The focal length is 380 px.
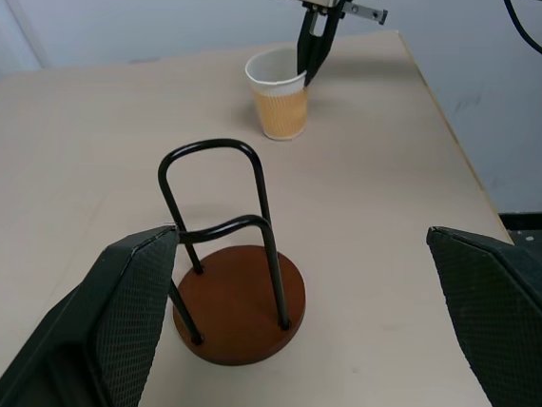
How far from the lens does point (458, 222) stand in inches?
12.74

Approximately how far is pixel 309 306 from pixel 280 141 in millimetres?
222

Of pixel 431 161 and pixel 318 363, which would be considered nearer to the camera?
pixel 318 363

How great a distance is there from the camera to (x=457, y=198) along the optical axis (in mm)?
346

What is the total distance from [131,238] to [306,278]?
8.87 inches

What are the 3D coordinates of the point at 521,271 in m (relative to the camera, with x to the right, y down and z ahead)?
(0.046, 0.013, 0.069)

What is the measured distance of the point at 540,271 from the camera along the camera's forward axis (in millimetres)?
69

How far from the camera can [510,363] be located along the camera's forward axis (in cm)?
6.9

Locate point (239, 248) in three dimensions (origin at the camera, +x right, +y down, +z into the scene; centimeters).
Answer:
(-2.7, 3.8, 31.4)

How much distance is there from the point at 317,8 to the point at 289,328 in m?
0.304

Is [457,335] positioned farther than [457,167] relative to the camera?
No

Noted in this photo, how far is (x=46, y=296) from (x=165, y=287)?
28.1 cm

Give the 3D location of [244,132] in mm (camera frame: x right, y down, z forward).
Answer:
(-32, -86, 458)

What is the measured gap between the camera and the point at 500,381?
0.073 m

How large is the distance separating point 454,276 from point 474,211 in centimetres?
27.5

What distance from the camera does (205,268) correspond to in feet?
0.996

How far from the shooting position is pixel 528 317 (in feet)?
0.211

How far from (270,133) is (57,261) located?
0.854 ft

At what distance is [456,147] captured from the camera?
400 millimetres

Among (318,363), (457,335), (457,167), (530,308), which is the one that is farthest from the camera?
(457,167)

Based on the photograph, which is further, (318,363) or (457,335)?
(318,363)

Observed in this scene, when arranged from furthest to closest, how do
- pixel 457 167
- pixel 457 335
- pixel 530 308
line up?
pixel 457 167
pixel 457 335
pixel 530 308

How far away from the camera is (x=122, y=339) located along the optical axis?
0.219ft
